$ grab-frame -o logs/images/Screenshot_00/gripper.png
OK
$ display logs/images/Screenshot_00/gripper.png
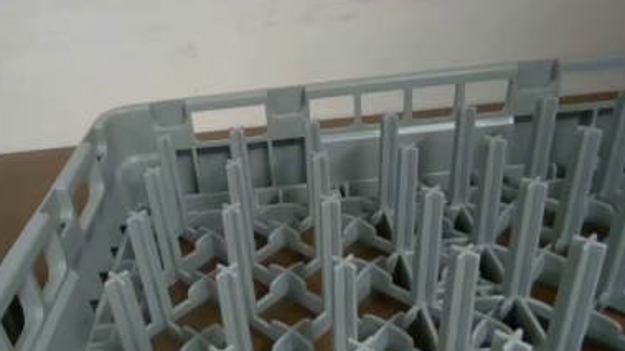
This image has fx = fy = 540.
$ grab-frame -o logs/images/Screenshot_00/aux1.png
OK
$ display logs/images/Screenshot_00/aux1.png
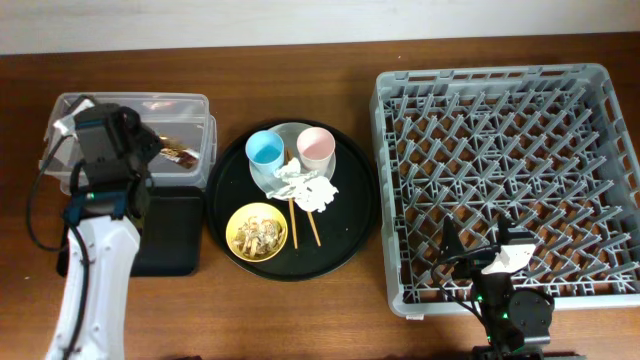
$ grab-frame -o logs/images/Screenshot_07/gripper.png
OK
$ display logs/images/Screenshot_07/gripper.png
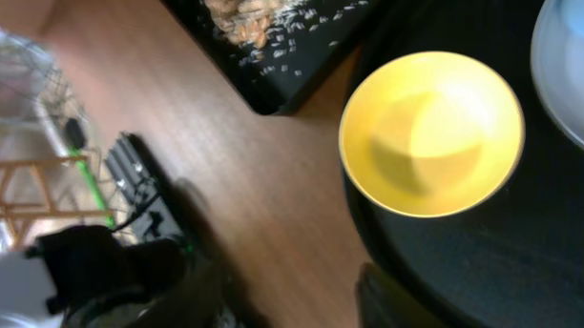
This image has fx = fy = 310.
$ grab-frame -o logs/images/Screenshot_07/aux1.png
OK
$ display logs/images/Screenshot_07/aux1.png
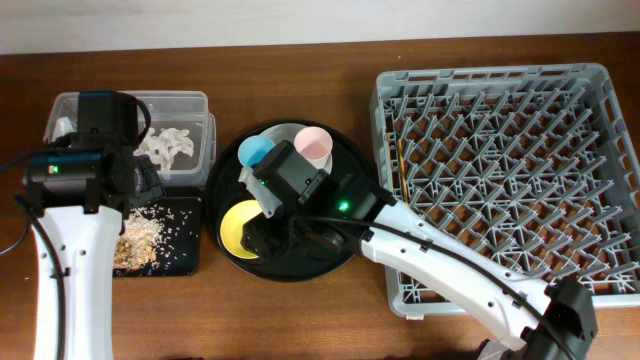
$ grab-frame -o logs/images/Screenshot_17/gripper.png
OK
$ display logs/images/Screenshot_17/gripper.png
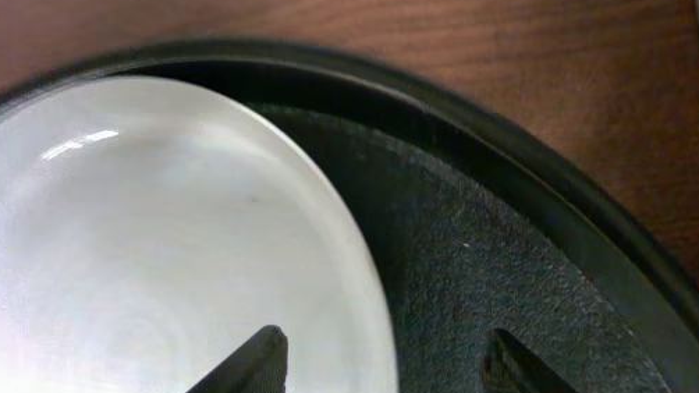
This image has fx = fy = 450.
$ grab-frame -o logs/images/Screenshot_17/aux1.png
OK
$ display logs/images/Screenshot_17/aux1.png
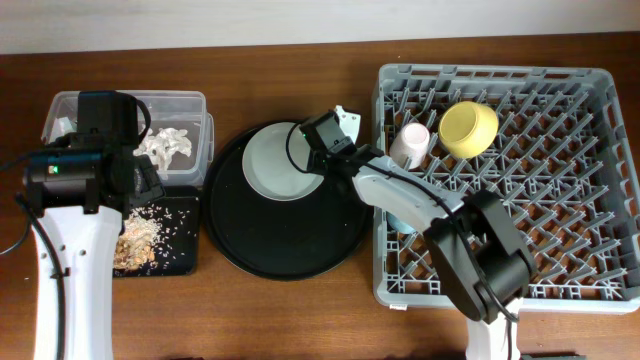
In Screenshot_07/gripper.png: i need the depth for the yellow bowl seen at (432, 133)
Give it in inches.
10.3
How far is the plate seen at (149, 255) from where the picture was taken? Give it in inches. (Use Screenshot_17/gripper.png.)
6.7
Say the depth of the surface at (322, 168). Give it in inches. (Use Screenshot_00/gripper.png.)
14.5
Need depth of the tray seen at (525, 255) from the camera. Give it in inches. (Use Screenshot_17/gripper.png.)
5.2
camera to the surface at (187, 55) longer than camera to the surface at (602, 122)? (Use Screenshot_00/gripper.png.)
yes
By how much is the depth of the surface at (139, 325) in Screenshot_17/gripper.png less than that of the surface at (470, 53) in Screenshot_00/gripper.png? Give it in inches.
17.2
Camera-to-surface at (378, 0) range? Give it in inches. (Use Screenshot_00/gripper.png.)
22.4
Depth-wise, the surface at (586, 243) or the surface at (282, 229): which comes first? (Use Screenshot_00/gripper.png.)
surface at (586, 243)
